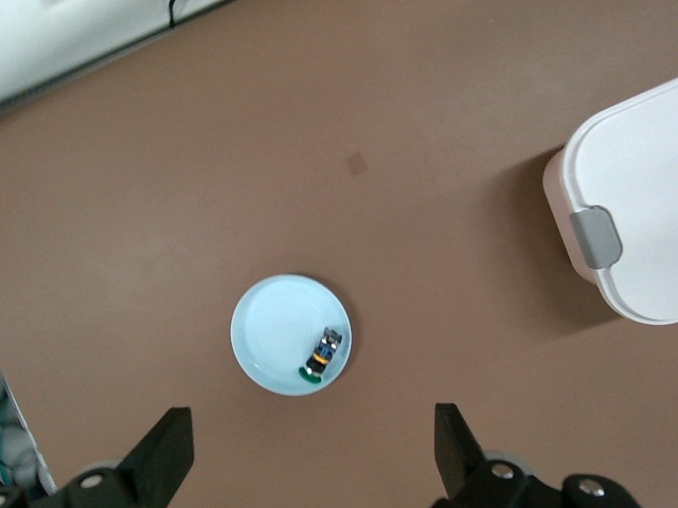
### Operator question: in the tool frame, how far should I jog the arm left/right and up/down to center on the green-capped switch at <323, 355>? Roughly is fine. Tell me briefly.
Move 1 in left and 4 in down.

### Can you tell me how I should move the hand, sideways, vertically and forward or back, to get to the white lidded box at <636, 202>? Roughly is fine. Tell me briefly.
You'd move 12 in right, 4 in up and 10 in forward.

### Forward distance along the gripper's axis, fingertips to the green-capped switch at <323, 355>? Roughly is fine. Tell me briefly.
Approx. 16 in.

